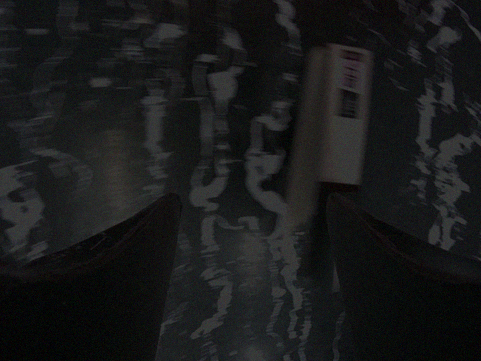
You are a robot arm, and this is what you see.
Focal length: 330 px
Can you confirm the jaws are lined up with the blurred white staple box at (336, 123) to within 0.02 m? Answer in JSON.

{"estimate": false}

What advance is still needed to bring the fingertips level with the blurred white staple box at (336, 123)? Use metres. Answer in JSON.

{"estimate_m": 0.059}

